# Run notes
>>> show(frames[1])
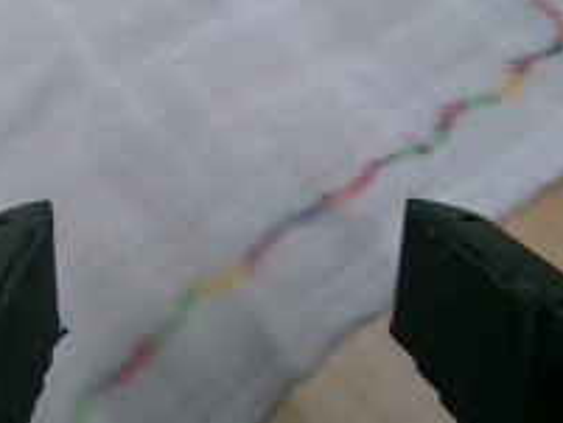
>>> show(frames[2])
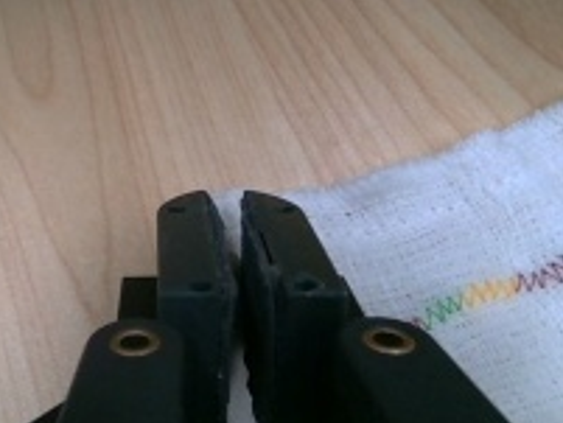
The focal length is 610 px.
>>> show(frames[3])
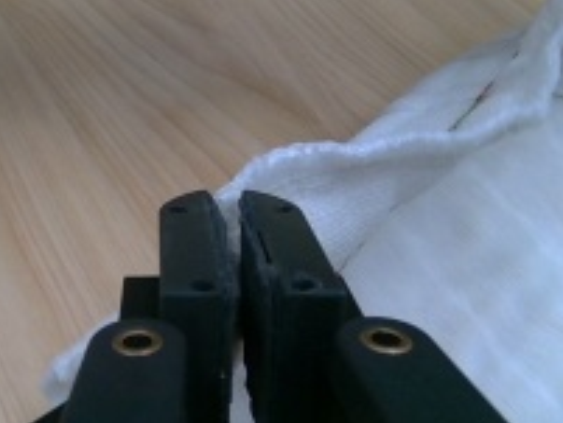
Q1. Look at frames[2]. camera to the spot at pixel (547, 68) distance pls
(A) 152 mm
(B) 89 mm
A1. A

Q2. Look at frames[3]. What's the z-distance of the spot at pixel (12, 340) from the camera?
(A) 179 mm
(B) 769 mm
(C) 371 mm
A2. A

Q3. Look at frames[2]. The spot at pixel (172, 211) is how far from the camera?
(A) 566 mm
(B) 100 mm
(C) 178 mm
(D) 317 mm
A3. B

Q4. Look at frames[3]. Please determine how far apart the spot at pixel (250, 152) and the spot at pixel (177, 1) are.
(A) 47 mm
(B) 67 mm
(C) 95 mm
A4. C

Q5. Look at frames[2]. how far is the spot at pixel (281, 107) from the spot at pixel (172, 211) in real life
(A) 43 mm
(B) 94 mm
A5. A

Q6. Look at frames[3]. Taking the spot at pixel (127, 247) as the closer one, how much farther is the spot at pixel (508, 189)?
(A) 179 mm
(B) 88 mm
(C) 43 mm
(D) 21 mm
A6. C

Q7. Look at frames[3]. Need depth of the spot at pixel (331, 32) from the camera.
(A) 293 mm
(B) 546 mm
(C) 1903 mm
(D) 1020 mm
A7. A

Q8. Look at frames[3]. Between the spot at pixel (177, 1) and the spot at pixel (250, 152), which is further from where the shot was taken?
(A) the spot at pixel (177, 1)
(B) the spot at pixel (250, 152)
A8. A

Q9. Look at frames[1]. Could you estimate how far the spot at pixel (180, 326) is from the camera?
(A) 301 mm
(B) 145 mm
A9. B

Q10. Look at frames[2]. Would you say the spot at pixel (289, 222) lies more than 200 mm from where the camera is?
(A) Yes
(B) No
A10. B

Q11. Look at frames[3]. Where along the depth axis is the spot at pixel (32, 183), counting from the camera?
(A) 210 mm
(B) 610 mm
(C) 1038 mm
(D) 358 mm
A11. A

